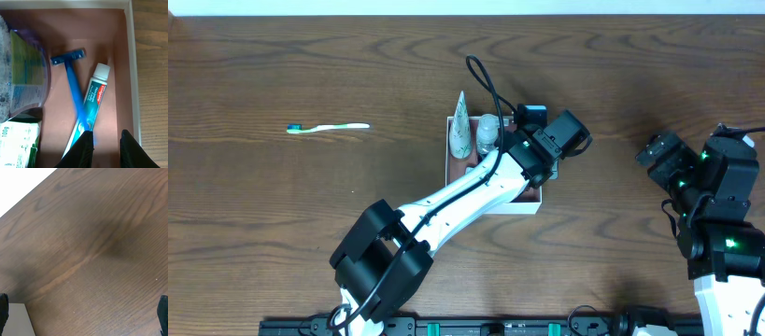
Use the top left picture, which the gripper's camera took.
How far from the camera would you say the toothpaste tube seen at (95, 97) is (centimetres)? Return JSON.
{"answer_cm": 17.6}
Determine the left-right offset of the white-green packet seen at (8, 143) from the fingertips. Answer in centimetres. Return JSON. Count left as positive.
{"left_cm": 10.0}
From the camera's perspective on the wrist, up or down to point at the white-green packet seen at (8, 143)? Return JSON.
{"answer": "down"}
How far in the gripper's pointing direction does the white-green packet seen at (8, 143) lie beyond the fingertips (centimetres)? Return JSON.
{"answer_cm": 4.4}
